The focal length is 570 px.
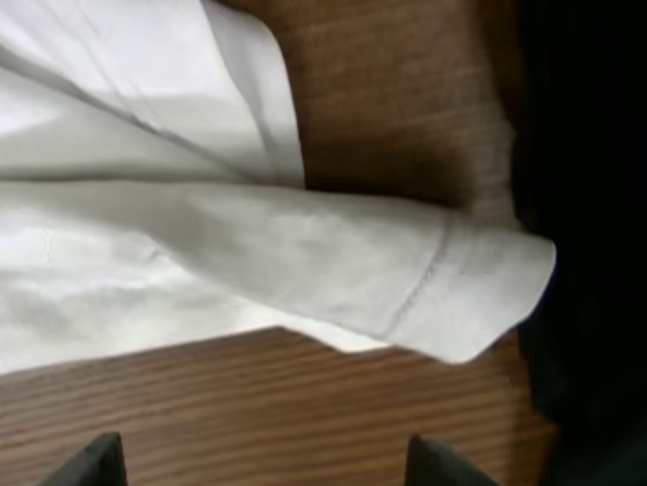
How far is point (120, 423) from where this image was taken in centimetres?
18.4

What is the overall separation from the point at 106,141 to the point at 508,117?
9.2 cm

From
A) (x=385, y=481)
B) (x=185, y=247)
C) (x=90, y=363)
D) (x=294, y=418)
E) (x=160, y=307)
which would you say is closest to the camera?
(x=185, y=247)

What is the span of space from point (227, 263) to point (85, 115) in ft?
0.146

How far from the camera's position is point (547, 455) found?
8.47 inches

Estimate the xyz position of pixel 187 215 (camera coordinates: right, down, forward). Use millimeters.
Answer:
(-27, -5, 113)

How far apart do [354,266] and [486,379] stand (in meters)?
0.094

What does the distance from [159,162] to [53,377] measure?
89 millimetres

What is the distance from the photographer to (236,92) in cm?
11.7

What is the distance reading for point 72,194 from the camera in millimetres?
116

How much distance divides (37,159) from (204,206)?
40mm

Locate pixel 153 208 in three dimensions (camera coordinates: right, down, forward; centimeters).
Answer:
(-3.5, -0.7, 11.4)

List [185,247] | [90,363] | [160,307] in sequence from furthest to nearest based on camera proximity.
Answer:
[90,363] > [160,307] > [185,247]

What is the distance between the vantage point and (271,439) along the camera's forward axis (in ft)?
0.641

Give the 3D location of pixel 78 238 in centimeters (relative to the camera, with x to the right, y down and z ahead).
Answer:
(-5.2, -0.1, 11.7)

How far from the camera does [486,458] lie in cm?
21.3

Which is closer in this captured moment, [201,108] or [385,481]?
[201,108]

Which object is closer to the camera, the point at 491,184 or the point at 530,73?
the point at 530,73

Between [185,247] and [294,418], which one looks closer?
[185,247]

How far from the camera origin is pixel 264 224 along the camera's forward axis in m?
0.115

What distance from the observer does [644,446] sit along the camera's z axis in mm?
166

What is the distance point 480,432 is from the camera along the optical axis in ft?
0.670
